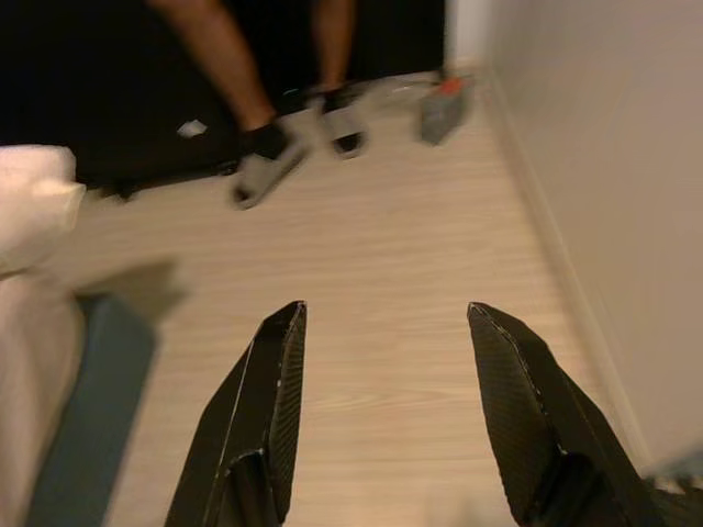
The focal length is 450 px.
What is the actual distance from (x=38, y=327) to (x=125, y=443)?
0.31 metres

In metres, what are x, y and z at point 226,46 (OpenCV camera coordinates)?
(-0.259, -0.444, 0.939)

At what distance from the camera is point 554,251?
924 mm

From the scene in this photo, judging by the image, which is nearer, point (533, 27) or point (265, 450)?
point (265, 450)

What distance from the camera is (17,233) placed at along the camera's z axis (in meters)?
0.59

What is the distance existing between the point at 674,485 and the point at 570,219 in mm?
434

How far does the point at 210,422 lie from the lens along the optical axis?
73mm

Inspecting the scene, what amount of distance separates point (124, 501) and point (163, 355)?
26.8 cm

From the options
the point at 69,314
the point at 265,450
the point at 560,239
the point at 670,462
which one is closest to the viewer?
the point at 265,450

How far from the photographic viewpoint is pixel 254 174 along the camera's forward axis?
1.17 m

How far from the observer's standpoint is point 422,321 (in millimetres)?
904

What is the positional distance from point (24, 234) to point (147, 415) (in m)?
0.43

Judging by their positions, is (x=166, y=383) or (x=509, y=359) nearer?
(x=509, y=359)

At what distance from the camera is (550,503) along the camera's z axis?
0.243ft

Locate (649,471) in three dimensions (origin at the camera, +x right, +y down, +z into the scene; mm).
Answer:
(419, 296, 642)

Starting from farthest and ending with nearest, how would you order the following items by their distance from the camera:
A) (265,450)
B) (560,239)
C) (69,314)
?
(560,239), (69,314), (265,450)

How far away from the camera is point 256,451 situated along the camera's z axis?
6.8 cm

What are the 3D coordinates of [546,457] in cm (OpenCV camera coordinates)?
(3.1, 3.1, 7.2)

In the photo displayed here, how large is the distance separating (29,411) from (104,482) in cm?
25.4

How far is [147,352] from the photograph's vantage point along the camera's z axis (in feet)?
3.03

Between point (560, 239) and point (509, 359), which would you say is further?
point (560, 239)

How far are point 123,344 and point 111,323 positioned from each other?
0.05m

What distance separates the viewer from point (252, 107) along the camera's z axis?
108.0cm
